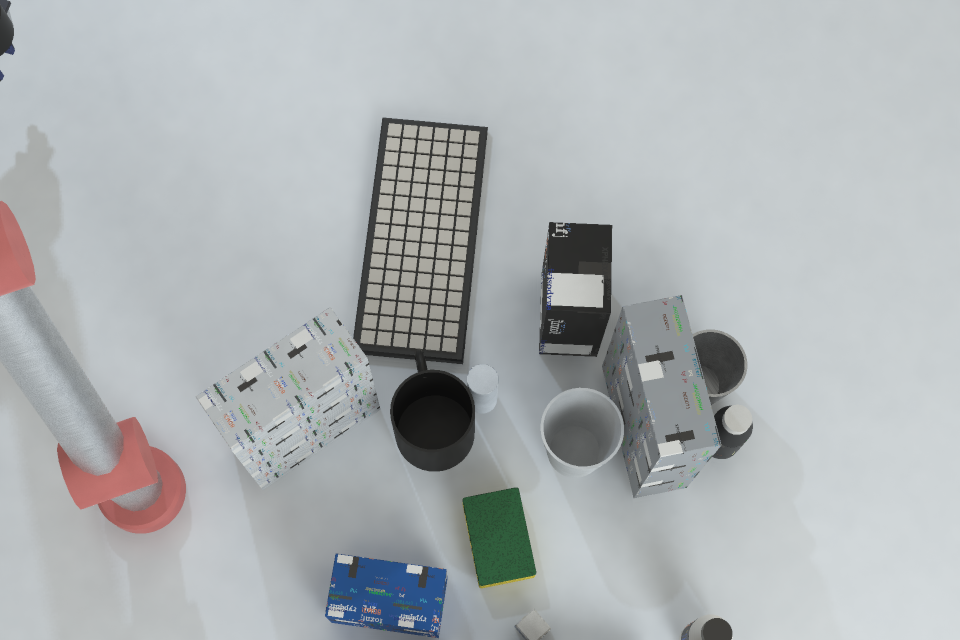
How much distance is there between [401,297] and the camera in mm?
1566

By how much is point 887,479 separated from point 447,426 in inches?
19.84

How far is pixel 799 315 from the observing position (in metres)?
1.58

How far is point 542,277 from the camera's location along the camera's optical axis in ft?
5.11

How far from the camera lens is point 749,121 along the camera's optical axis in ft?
5.44

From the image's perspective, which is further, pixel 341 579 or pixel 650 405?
pixel 341 579

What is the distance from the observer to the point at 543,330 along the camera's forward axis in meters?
1.48

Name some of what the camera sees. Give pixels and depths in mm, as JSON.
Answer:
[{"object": "cylinder", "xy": [483, 387], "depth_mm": 1462}]

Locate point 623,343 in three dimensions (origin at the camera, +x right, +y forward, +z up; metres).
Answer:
(0.148, 1.385, -0.024)

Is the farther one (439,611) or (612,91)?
(612,91)

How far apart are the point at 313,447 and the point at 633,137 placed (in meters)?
0.55

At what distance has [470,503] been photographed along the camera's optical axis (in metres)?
1.48

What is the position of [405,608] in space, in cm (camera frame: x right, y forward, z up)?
(-7.8, 139.7, -30.1)

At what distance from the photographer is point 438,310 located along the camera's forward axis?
156.2 cm

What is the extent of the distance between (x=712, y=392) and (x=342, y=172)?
1.697 ft

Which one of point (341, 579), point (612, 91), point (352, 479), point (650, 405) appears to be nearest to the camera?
point (650, 405)

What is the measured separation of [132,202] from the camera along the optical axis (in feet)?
5.31

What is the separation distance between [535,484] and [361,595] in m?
0.24
